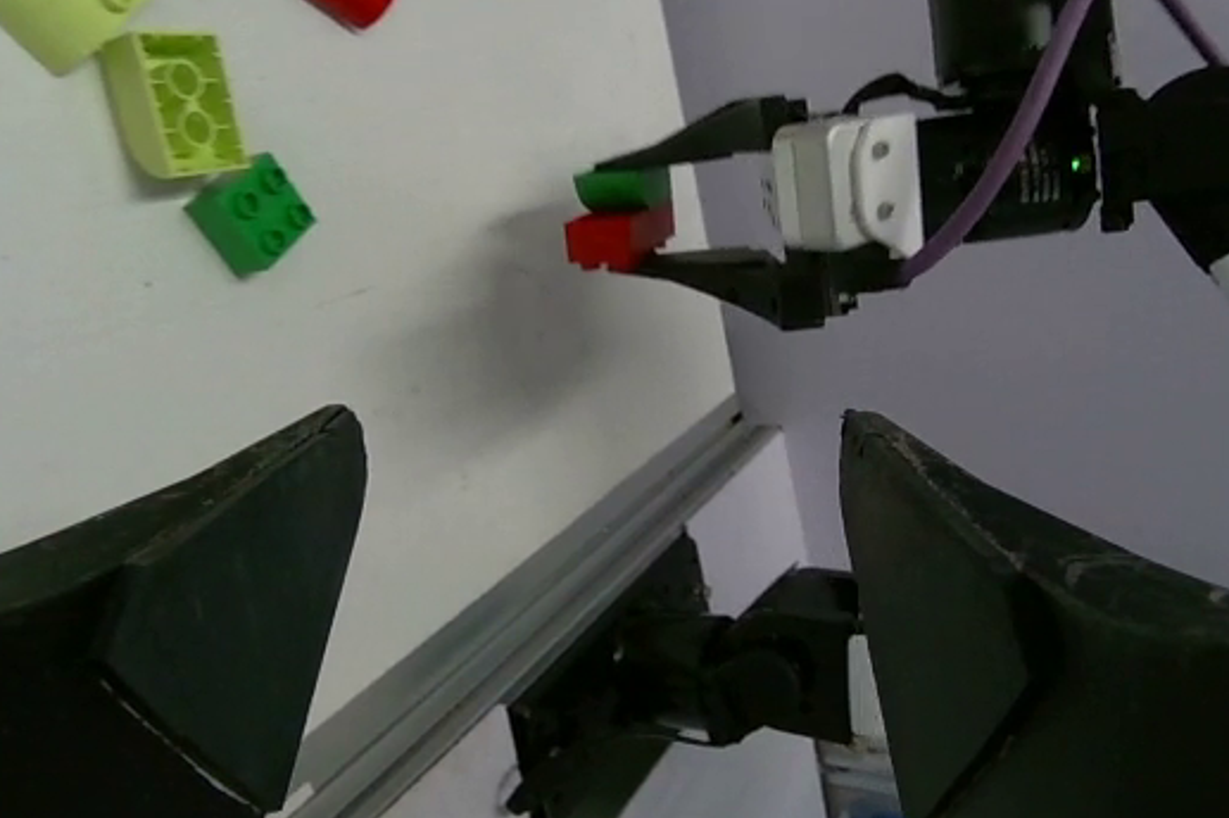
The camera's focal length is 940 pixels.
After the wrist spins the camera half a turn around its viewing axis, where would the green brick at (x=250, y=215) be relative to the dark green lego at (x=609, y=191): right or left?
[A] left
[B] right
B
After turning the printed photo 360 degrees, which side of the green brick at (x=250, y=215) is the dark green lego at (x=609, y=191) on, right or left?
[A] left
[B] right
B
